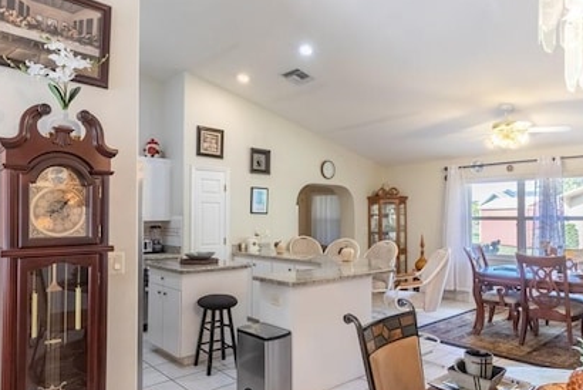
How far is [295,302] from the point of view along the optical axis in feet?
9.86

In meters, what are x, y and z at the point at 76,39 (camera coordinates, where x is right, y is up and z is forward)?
(-1.08, 0.78, 2.06)

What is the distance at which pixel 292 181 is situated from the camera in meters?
6.36

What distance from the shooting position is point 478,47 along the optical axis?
367 centimetres

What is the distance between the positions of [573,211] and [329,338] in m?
4.67

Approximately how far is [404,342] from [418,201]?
5.93m

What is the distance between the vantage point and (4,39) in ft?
6.10

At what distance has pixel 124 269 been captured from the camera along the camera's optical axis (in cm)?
217

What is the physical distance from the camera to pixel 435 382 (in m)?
1.51

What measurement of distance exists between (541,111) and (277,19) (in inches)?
129

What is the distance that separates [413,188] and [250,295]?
13.5 feet

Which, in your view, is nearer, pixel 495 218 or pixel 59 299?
pixel 59 299

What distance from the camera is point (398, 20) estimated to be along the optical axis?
3521 mm

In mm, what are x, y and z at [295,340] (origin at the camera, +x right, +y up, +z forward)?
(28, -1088, 2983)

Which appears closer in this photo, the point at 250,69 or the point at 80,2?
the point at 80,2

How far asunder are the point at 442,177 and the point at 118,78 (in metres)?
6.00

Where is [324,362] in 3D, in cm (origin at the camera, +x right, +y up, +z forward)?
(27, -134, 320)

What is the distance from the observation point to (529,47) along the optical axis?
3554 millimetres

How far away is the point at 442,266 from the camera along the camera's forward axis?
4.87 meters

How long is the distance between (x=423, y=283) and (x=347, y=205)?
278 centimetres

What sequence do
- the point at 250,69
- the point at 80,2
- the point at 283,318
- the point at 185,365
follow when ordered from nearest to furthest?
the point at 80,2 → the point at 283,318 → the point at 185,365 → the point at 250,69

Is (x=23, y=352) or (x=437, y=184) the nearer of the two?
(x=23, y=352)

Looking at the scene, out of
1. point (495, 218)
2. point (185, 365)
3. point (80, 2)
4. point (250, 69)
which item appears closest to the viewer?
point (80, 2)
